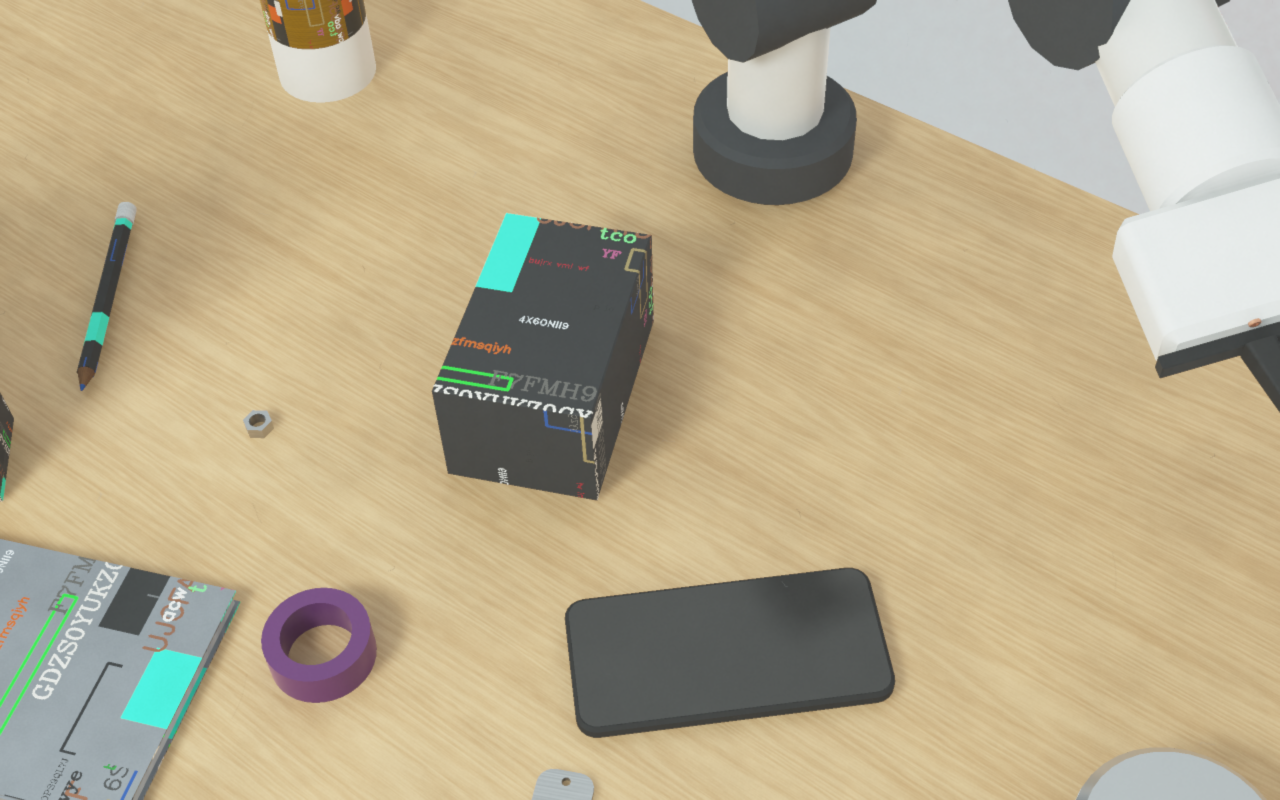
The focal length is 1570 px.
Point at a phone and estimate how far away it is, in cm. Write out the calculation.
Pixel: (726, 652)
Endpoints: (570, 671), (883, 632)
Apparent span = √((883 - 570)² + (671 - 632)²) = 315 px
Physical span ≈ 14.1 cm
Depth = focal length × physical span / apparent span = 1570 × 14.1 / 315 = 70.3 cm
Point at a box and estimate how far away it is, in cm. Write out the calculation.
Pixel: (546, 356)
Endpoints: (502, 483), (583, 225)
Apparent span = √((583 - 502)² + (483 - 225)²) = 270 px
Physical span ≈ 13.6 cm
Depth = focal length × physical span / apparent span = 1570 × 13.6 / 270 = 79.1 cm
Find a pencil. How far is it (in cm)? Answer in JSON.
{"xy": [105, 293], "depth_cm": 84.9}
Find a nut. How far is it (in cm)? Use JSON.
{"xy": [255, 419], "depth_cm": 79.9}
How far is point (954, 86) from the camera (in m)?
2.193
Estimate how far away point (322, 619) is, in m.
0.719
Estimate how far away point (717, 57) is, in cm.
98.0
